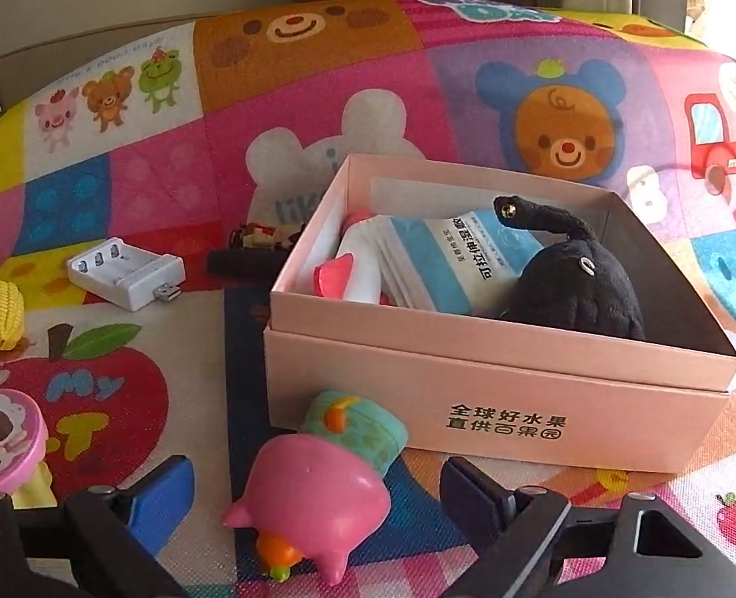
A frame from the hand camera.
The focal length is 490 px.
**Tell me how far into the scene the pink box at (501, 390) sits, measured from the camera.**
18.1cm

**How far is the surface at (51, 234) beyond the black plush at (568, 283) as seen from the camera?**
16.0cm

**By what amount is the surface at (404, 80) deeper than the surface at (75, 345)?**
12.1cm

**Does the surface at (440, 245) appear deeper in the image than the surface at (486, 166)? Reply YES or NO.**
NO

